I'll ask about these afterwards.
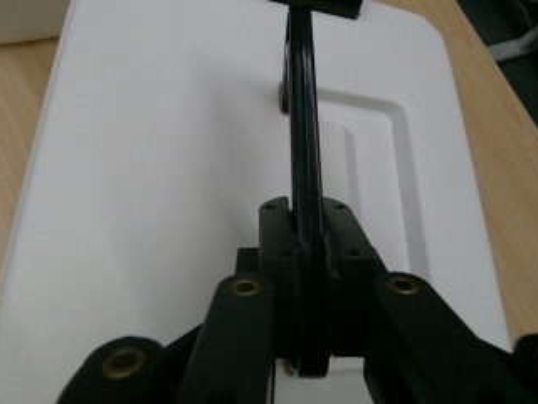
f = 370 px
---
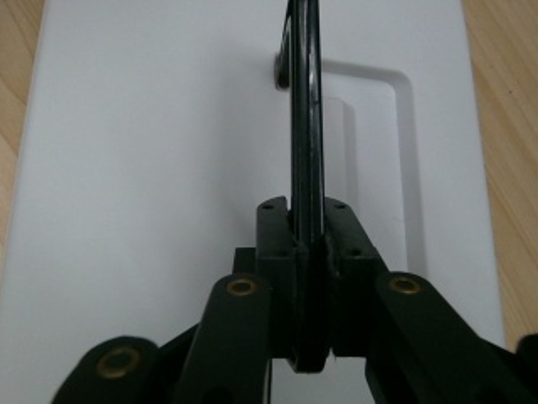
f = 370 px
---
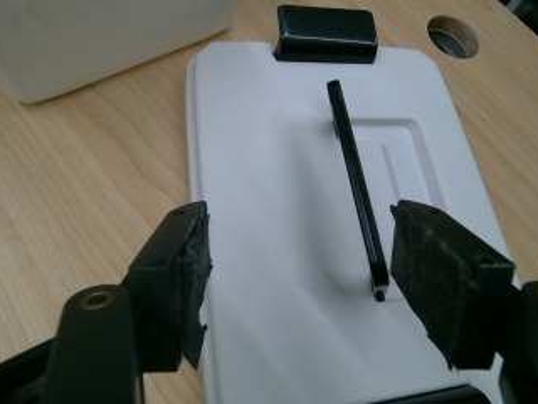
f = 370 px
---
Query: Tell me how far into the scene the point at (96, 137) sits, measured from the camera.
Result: That's 218 mm.
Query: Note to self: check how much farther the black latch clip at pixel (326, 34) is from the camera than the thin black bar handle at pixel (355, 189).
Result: My estimate is 62 mm.
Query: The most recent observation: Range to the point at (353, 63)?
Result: It's 243 mm away.
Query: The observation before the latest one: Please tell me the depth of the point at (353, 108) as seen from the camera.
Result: Looks like 151 mm.
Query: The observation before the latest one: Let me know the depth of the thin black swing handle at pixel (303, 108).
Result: The depth is 89 mm.
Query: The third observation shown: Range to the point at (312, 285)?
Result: Close to 181 mm.
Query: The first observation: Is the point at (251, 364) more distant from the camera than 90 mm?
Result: no
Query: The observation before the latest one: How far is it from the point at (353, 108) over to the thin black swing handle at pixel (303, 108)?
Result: Roughly 69 mm.
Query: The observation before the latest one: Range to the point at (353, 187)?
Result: 145 mm.
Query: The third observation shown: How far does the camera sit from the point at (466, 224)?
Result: It's 214 mm away.
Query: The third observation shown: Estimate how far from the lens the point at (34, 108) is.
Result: That's 218 mm.
